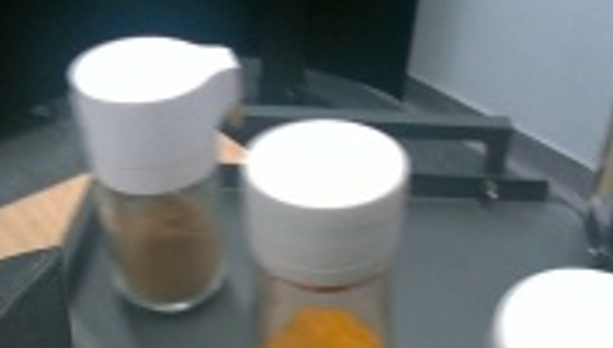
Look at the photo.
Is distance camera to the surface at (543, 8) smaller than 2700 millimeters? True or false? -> True
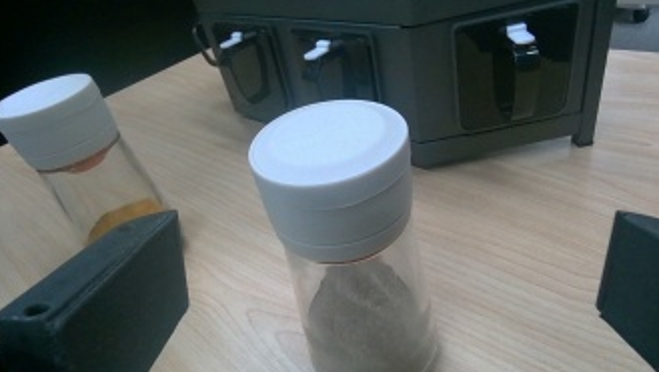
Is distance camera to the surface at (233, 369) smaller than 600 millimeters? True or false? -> True
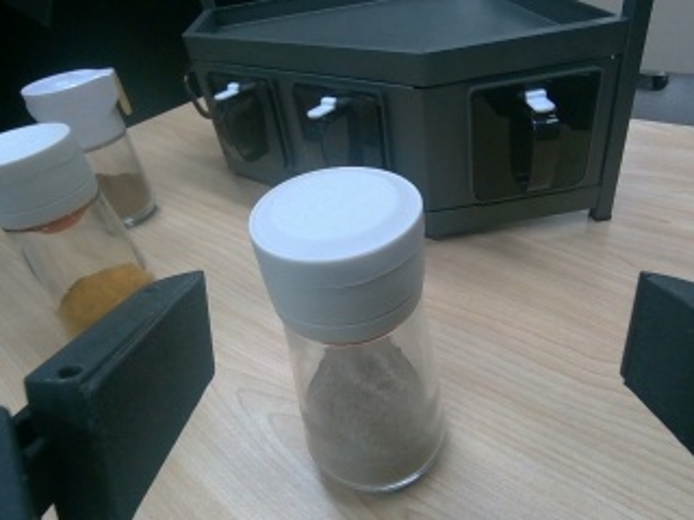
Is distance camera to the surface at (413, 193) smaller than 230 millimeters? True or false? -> True
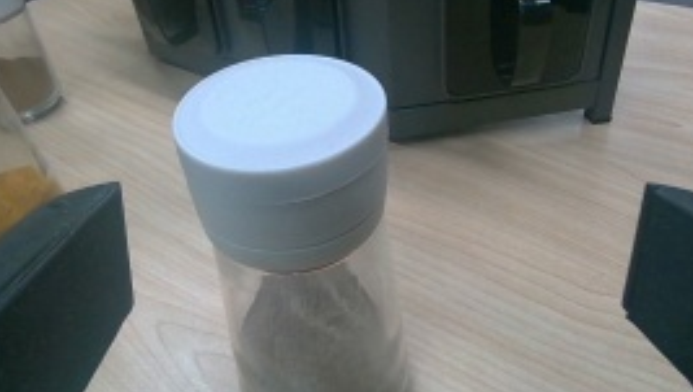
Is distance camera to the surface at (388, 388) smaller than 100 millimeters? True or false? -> False
